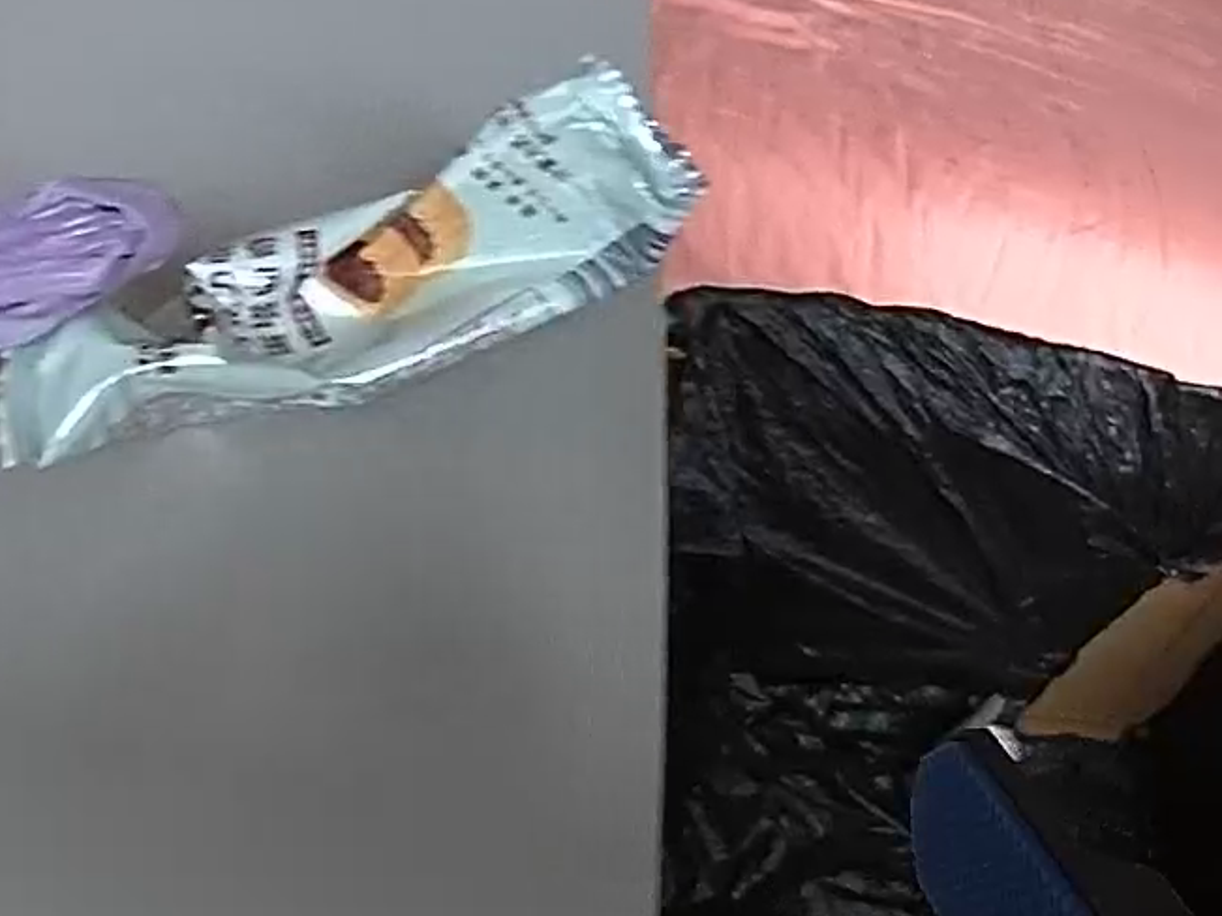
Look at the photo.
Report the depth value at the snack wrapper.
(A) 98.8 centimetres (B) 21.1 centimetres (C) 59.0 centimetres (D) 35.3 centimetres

B

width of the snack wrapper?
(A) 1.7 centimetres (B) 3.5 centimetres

B

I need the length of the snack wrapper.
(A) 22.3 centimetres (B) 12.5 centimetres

B

